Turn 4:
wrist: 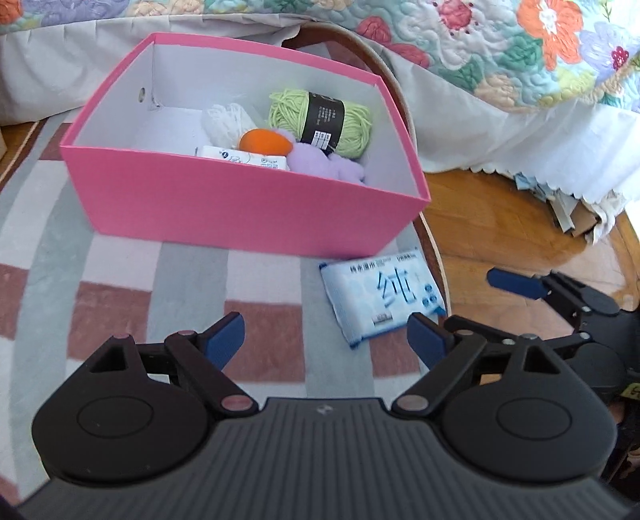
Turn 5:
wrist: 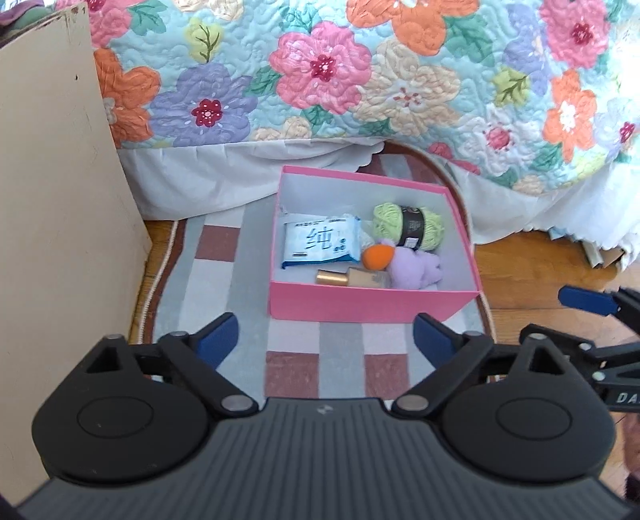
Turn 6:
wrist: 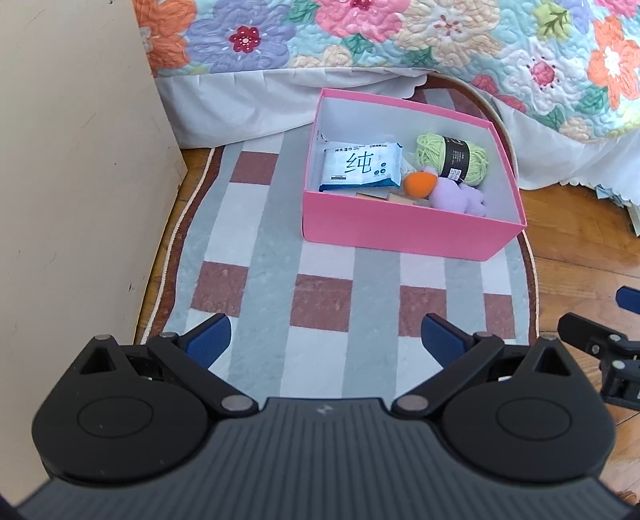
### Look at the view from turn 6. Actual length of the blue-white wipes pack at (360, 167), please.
That's around 11.8cm.

